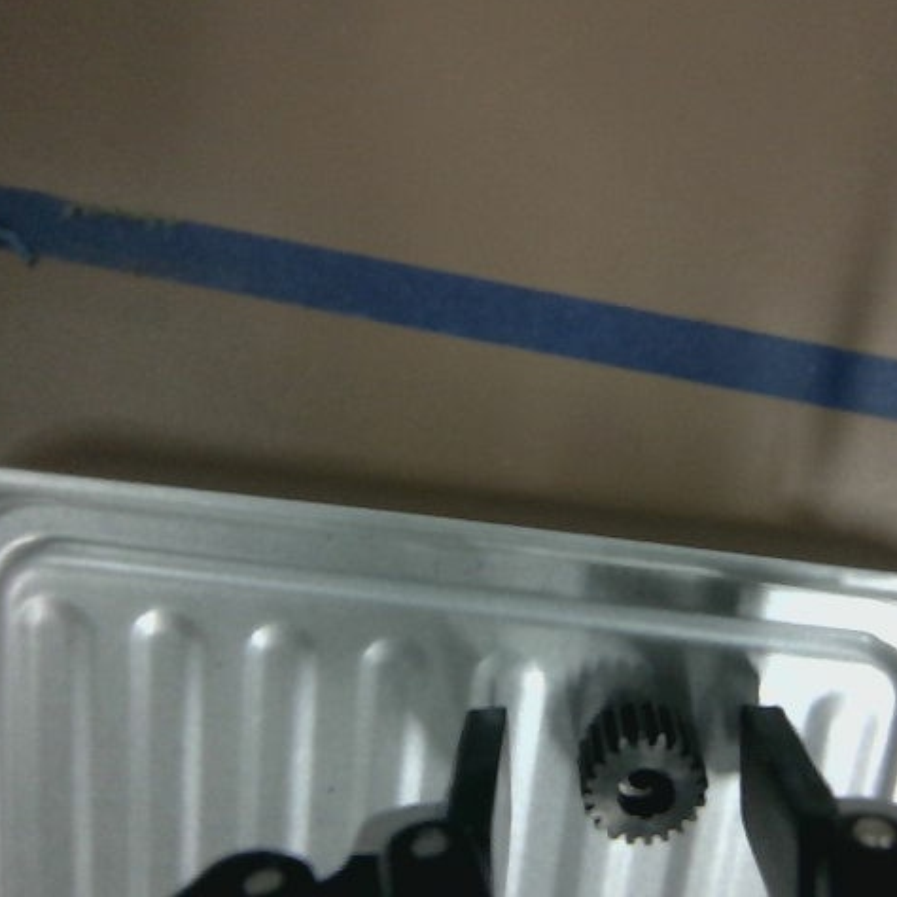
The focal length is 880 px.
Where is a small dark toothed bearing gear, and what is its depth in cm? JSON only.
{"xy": [640, 759], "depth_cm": 14.6}
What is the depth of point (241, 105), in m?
0.14
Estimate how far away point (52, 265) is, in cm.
14.6
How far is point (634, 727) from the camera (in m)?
0.15
